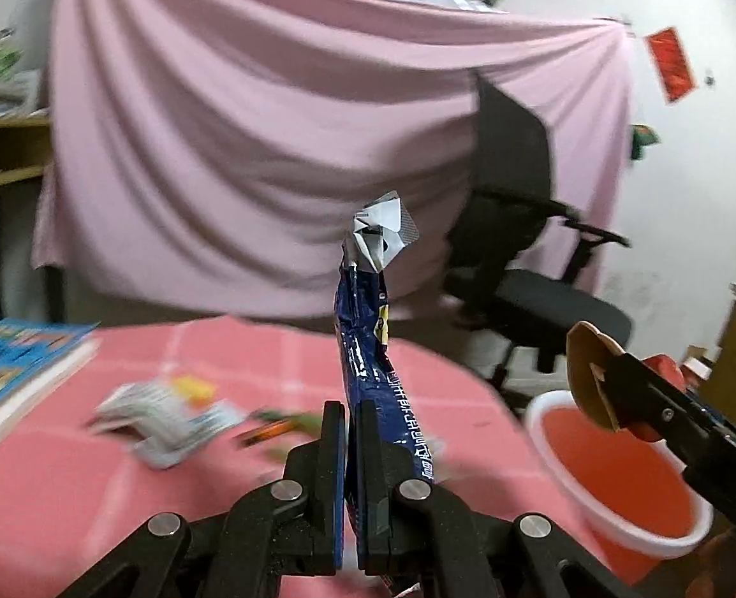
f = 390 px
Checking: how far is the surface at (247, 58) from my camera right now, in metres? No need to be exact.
The depth is 0.84 metres.
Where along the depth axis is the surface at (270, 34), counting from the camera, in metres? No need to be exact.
I'd say 0.81 metres.
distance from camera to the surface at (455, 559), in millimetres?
About 55 millimetres.
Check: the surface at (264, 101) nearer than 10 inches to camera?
No.
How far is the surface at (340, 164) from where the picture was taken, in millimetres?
Approximately 966 millimetres.
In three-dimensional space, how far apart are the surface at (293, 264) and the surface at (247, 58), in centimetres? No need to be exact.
Approximately 57 centimetres.
